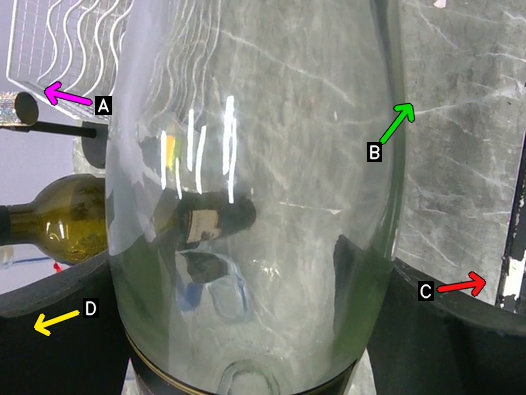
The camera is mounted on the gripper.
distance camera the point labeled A 44.9 cm
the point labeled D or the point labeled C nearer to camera the point labeled D
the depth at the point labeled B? 30.3 cm
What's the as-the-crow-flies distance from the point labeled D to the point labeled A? 46.9 cm
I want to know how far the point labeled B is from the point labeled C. 15.6 cm
